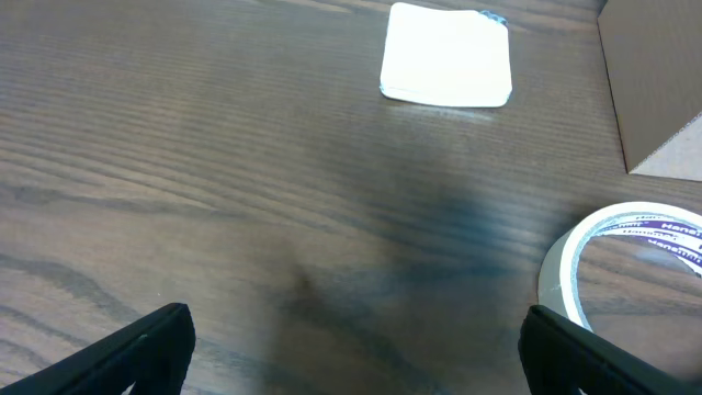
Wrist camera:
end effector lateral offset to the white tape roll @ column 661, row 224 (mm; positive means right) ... 144
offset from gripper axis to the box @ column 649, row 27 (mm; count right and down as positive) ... [162, -71]
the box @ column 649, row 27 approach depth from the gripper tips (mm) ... 144
